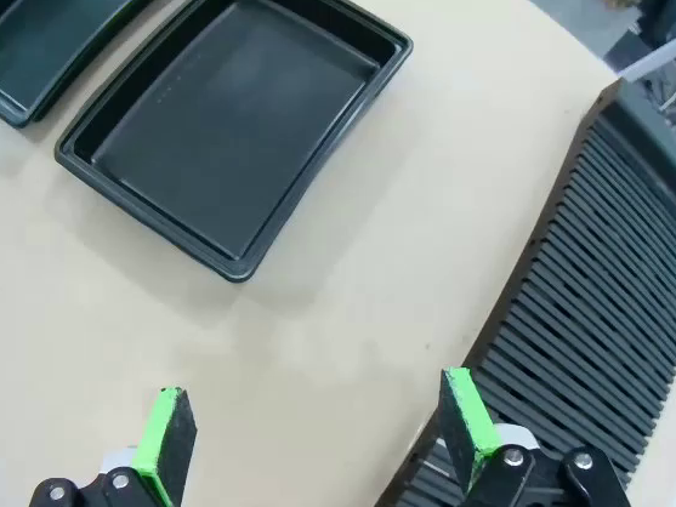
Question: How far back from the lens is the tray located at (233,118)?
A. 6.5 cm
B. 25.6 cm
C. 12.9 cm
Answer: B.

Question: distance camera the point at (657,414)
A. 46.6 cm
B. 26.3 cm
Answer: B.

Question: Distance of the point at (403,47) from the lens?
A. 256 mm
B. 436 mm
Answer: A.

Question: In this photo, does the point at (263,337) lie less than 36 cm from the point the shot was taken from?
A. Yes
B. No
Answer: A.

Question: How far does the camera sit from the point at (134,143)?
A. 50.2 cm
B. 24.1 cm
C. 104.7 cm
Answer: B.

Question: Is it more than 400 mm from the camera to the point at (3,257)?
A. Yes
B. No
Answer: B.

